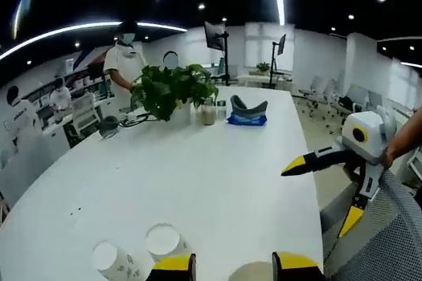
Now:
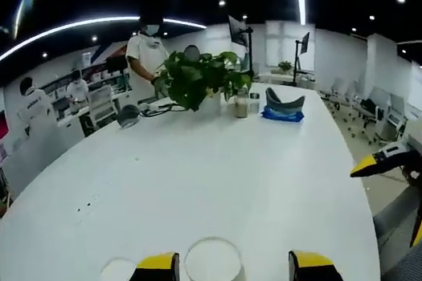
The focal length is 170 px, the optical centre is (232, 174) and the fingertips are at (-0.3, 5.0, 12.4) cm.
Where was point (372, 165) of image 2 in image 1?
[301, 165]
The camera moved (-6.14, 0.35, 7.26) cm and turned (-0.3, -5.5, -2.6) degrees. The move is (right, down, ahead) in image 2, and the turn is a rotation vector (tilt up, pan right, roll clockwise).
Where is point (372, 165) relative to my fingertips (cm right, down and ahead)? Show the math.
Same point in image 1: (301, 165)
Lens distortion: too large to triangulate
Depth by eye ≈ 19.0 cm
Right of the camera ≈ 21.0 cm
Down from the camera ≈ -1.2 cm
Offset = (right, down, depth) - fingertips = (21.0, -1.2, 19.0) - (-0.3, 5.0, 12.4) = (21.3, -6.2, 6.6) cm
Between the fingers? no
